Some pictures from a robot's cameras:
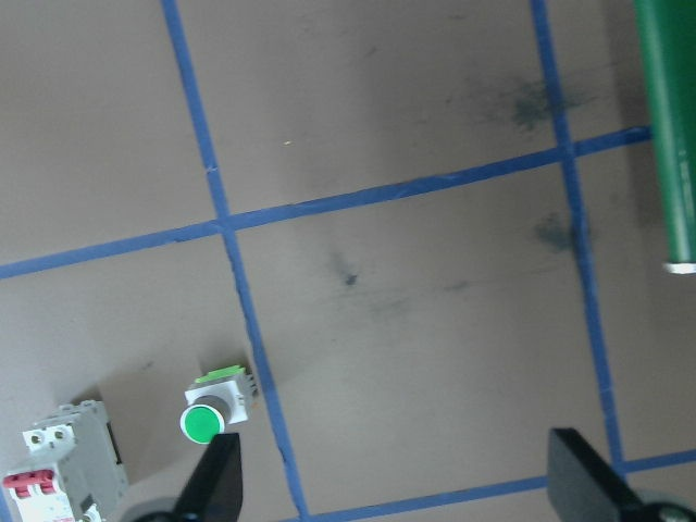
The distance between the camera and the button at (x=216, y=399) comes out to 32.8 cm.
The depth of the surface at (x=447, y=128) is 34.5 cm.
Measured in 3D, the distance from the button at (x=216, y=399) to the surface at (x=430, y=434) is 15.9 cm.
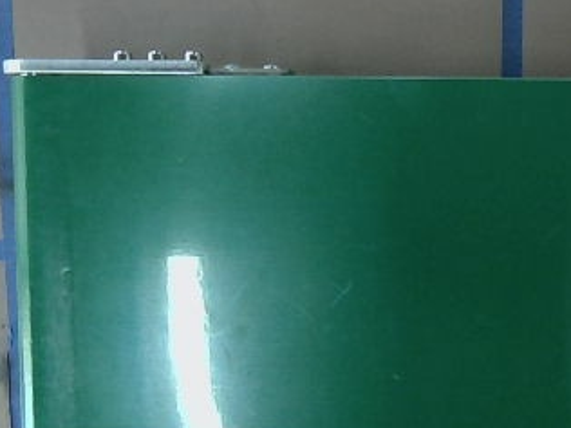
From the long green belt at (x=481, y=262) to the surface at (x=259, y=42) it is 15.5 cm.
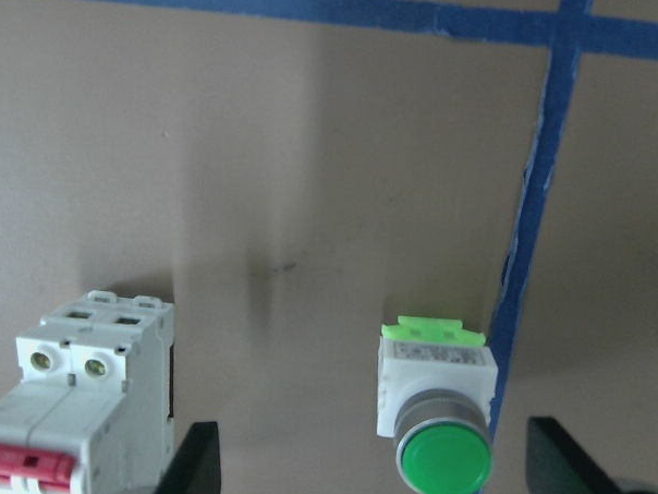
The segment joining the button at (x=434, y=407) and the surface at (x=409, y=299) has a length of 5.2 cm.
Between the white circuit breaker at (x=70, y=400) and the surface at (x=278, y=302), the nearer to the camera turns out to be the white circuit breaker at (x=70, y=400).
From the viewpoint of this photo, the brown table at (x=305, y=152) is 17.5 cm away.
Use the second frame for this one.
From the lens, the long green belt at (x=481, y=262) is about 33.4 cm away.
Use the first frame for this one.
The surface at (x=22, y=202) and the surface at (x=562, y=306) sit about 39.7 cm from each other.
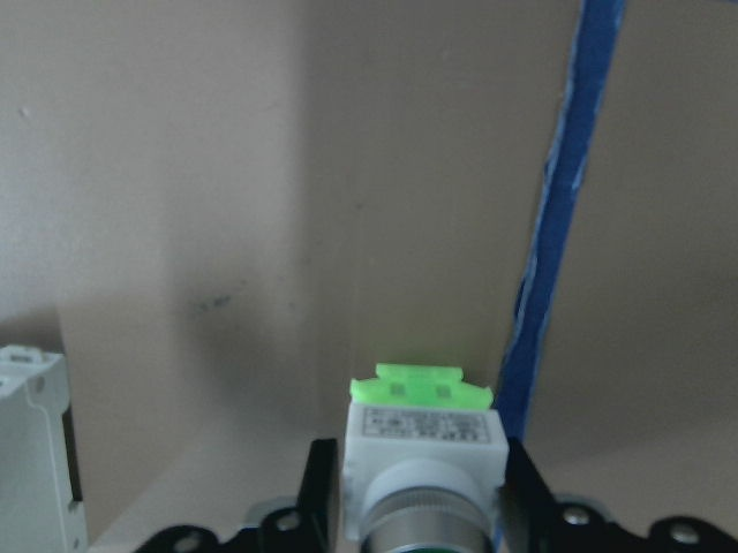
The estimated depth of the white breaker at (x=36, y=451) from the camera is 13.7 cm.
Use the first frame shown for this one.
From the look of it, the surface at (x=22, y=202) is 36.3 cm from the camera.
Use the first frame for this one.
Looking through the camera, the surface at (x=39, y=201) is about 36.3 cm away.
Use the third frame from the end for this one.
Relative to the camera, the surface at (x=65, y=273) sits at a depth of 35.3 cm.
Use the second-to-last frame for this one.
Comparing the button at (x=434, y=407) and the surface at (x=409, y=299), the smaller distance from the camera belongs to the button at (x=434, y=407).
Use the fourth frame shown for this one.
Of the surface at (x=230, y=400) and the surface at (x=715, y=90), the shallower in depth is the surface at (x=715, y=90).
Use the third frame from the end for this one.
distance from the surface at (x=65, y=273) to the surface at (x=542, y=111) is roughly 20.5 cm
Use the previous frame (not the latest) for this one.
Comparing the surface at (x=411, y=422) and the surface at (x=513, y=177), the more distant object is the surface at (x=513, y=177).
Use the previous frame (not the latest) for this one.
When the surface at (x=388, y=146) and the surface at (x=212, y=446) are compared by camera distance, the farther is the surface at (x=388, y=146).
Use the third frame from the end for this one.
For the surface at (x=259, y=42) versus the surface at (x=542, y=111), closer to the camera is the surface at (x=542, y=111).
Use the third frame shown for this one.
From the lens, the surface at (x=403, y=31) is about 16.2 cm away.
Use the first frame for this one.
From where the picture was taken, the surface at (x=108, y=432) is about 37.8 cm away.
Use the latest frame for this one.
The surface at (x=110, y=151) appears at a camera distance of 13.1 cm.
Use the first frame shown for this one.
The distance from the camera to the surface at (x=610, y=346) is 36.1 cm.
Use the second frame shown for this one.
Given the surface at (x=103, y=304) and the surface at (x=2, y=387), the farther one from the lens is the surface at (x=2, y=387).
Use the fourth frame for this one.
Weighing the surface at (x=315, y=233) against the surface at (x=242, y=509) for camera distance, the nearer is the surface at (x=315, y=233).
